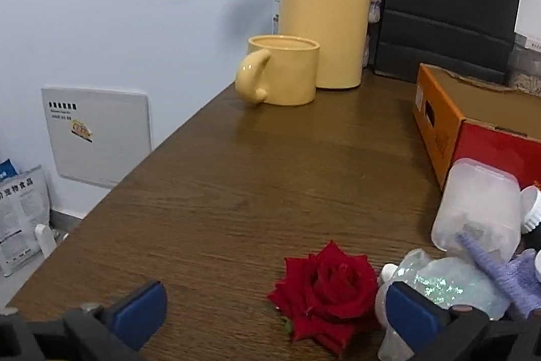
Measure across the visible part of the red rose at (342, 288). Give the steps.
Real span ≈ 5.1 cm
Edge pixels: (290, 320), (373, 270)
Apparent span = √((373 − 290)² + (320 − 270)²) = 97 px
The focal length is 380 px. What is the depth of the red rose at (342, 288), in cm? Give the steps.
Depth = focal length × real span / apparent span = 380 × 5.1 / 97 = 20.0 cm
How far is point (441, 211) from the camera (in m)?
0.240
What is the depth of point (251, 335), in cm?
18.7
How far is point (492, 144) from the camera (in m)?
0.276
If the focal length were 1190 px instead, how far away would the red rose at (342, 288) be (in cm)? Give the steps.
Depth = focal length × real span / apparent span = 1190 × 5.1 / 97 = 62.6 cm
